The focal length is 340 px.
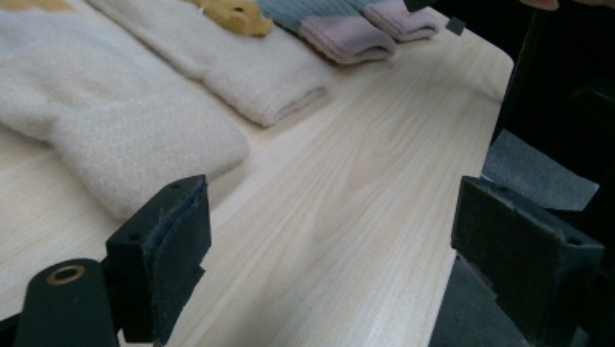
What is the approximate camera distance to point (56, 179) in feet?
0.466

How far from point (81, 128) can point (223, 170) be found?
61 mm

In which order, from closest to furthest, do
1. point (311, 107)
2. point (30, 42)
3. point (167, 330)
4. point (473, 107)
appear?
point (167, 330), point (30, 42), point (311, 107), point (473, 107)

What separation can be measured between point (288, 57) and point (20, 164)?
0.170m

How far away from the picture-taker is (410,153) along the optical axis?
0.230 m

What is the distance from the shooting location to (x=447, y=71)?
33.0cm

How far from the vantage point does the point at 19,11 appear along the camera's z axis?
0.186 metres

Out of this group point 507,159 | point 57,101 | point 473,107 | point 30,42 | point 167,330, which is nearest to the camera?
point 167,330

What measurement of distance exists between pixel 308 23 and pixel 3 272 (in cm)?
23.8

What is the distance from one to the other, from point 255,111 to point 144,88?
0.061 metres

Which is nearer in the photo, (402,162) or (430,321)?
(430,321)

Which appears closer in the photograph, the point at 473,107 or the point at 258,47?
the point at 258,47

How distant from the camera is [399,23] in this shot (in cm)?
32.3

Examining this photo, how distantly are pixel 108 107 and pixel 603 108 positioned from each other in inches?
15.54

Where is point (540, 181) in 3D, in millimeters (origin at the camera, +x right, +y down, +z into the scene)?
(1037, 34, 1497)

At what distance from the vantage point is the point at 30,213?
13.0cm

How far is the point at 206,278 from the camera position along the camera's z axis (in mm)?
137

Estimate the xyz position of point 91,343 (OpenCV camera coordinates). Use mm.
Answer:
(-30, 24, 46)

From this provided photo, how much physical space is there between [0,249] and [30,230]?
1.0 centimetres

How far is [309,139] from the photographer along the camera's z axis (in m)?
0.207

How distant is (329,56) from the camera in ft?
0.849

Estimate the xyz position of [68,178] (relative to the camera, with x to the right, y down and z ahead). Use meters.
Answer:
(-0.104, 0.002, 0.144)
